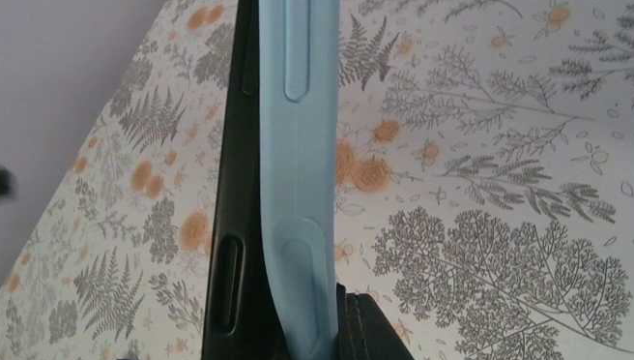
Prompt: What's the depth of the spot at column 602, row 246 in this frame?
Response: The depth is 9.2 inches.

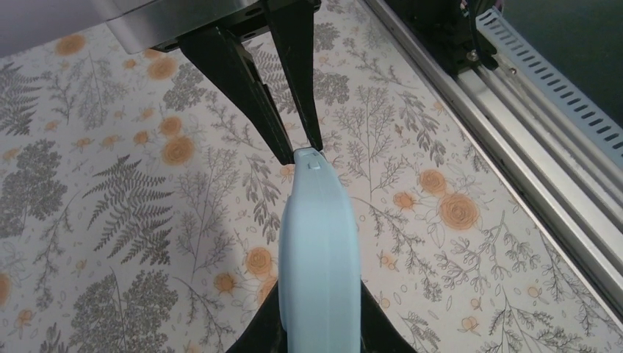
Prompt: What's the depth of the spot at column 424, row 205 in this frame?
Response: The depth is 13.2 inches.

